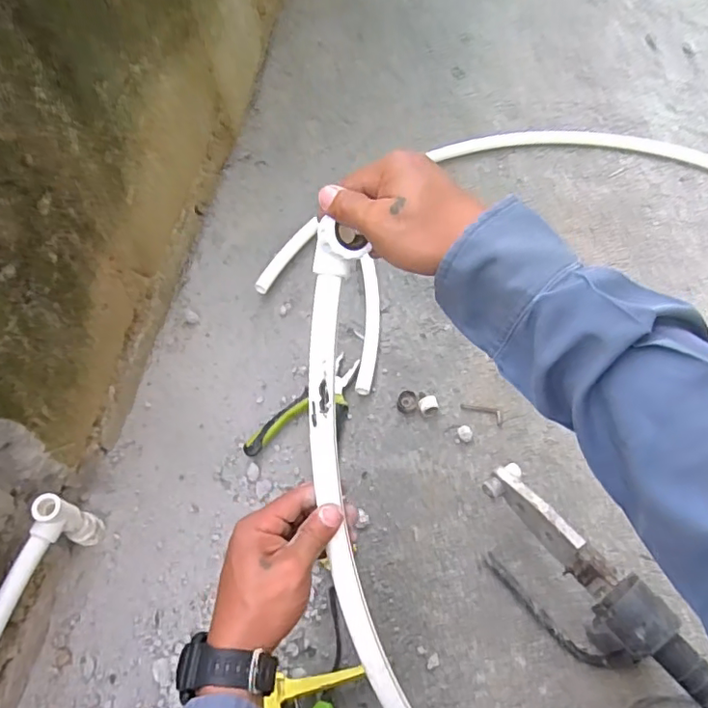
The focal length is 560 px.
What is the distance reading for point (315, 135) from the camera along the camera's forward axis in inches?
39.68

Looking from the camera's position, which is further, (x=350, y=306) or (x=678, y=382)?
(x=350, y=306)

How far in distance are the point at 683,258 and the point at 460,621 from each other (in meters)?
0.641

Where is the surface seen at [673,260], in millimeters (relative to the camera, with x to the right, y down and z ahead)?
(495, -144, 867)

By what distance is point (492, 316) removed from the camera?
35.3 cm

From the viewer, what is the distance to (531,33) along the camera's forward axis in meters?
1.126

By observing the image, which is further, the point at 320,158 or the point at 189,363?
the point at 320,158

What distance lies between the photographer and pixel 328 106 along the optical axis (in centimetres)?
104.4

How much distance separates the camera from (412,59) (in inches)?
43.07

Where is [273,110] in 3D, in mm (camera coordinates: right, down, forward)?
(-149, -449, 1035)

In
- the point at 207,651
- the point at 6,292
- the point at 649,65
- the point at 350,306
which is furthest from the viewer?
the point at 649,65

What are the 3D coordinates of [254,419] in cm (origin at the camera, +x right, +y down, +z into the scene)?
(-13.4, 8.7, 75.0)

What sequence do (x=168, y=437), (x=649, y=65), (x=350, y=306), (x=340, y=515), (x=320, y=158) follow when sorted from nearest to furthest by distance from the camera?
(x=340, y=515)
(x=168, y=437)
(x=350, y=306)
(x=320, y=158)
(x=649, y=65)

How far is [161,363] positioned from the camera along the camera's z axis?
79.7 centimetres

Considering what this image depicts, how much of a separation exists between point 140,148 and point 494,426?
578 millimetres

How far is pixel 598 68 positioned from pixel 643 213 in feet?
1.180

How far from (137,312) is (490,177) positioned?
61.5 cm

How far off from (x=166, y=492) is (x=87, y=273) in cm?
28.3

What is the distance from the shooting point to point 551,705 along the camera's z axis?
23.37 inches

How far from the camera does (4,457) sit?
1.837 feet

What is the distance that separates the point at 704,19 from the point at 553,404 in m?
1.210

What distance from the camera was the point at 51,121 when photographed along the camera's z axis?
54.6 centimetres

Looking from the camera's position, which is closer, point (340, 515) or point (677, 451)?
point (677, 451)
